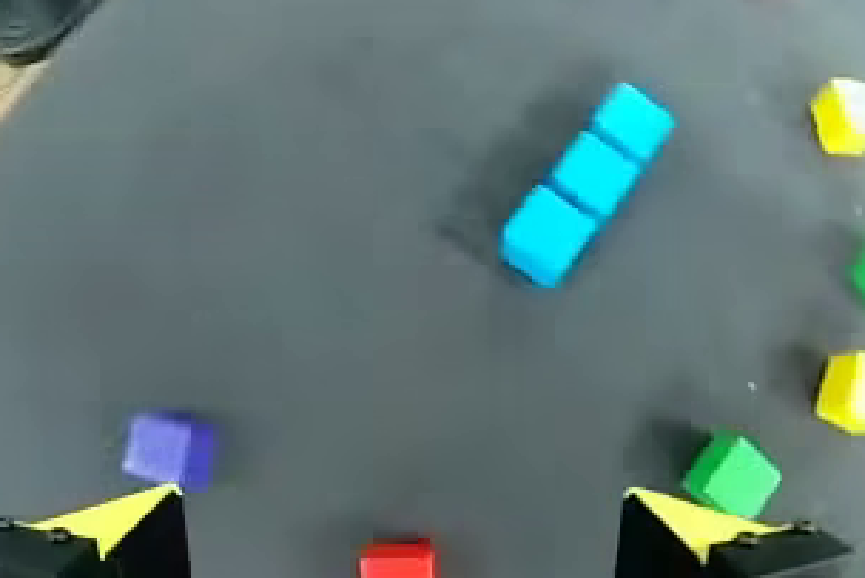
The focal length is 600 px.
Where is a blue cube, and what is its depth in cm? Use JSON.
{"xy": [547, 234], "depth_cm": 25.4}
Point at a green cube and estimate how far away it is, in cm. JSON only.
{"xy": [729, 476], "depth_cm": 21.9}
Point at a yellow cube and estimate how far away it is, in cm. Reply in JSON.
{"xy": [857, 400], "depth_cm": 21.8}
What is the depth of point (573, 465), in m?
0.256
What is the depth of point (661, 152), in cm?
28.8
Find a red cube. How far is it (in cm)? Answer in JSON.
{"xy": [394, 565], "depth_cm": 22.5}
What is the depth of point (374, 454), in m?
0.265
